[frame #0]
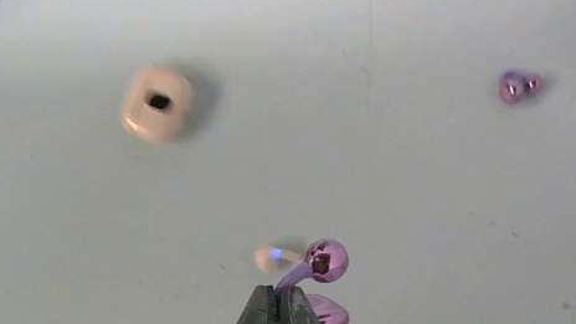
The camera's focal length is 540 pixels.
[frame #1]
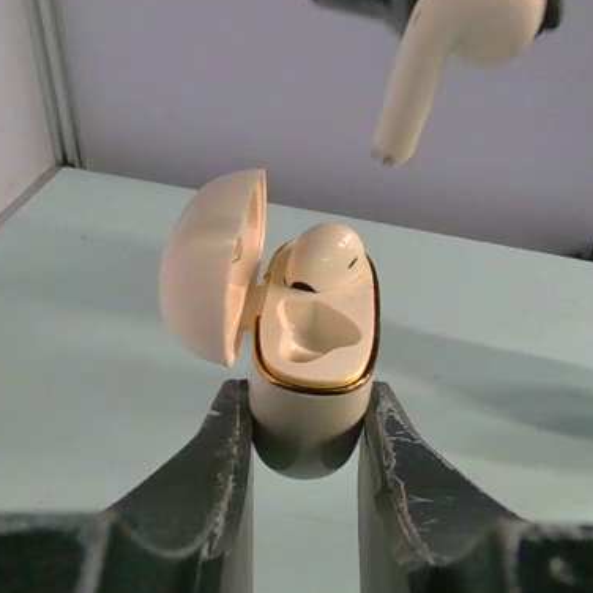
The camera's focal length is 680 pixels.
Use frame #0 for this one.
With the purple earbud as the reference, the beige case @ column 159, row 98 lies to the left in the picture.
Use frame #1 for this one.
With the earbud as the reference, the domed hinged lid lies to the left in the picture.
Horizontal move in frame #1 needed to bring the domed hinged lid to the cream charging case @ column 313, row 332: right.
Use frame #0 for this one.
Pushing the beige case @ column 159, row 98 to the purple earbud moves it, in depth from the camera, closer
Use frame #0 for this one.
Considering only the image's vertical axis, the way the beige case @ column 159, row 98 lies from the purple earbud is up.
